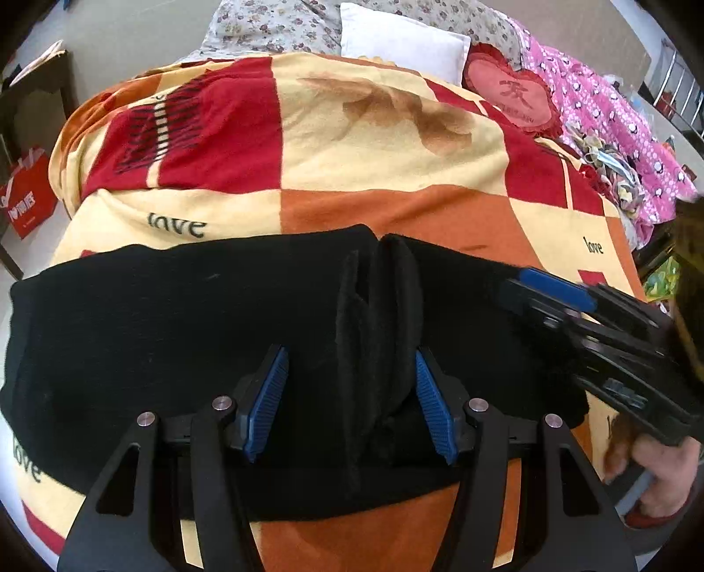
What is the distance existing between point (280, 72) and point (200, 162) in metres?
0.172

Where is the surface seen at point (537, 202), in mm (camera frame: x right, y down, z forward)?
(244, -110, 275)

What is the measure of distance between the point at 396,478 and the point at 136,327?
142 millimetres

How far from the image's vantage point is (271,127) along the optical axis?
219 mm

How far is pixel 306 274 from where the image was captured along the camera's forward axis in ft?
0.458

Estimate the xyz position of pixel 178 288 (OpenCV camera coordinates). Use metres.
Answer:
(-0.084, 0.000, 0.116)

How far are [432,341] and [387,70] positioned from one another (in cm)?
41.0

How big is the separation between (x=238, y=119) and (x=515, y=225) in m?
0.301

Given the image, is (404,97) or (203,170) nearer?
(203,170)

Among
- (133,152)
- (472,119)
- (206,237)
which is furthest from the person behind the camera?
(472,119)

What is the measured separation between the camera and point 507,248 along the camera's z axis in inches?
8.84

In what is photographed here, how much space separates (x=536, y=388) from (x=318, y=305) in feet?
0.464

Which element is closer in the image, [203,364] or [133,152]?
[203,364]

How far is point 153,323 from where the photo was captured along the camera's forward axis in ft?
0.351

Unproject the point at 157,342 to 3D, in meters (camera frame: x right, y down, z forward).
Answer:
(-0.092, 0.026, 0.105)

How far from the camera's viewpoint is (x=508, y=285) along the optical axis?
0.137m

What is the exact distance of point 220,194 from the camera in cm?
19.0

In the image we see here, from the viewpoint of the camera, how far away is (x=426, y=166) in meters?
0.242

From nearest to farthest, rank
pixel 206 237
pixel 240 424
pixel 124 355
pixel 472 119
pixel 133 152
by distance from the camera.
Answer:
pixel 240 424
pixel 124 355
pixel 206 237
pixel 133 152
pixel 472 119

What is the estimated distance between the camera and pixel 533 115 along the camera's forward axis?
587 mm

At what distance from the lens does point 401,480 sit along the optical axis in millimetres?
96

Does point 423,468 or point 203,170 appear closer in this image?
point 423,468

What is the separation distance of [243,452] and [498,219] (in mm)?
283
